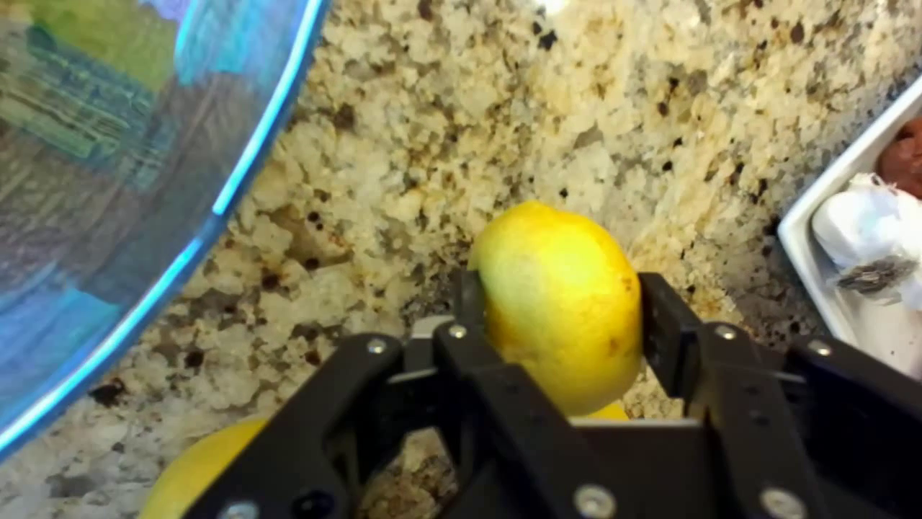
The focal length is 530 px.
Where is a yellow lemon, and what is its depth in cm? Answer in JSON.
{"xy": [558, 276], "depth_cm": 15.1}
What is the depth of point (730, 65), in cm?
22.5
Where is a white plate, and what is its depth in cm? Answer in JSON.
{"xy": [882, 329], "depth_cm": 28.3}
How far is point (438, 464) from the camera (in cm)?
23.0
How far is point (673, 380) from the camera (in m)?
0.139
